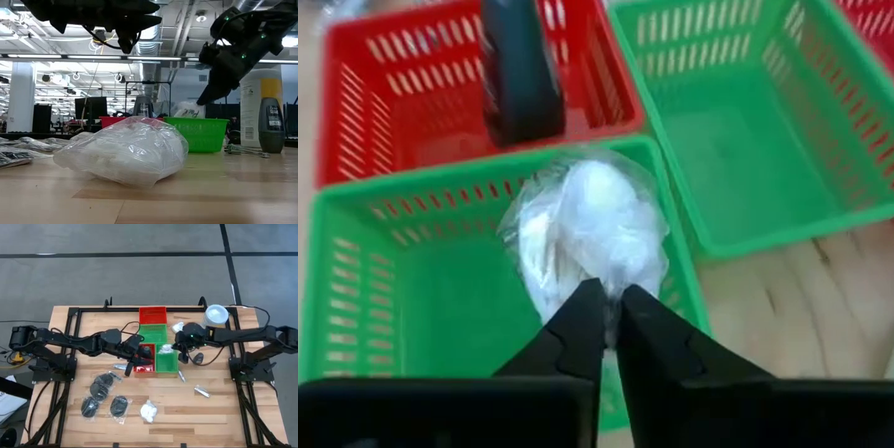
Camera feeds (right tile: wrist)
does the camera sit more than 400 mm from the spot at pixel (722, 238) no
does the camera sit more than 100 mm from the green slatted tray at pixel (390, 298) yes
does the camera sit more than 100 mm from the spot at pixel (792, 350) yes
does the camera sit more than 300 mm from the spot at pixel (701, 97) no
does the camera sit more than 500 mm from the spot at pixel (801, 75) no
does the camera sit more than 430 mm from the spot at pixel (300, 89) no
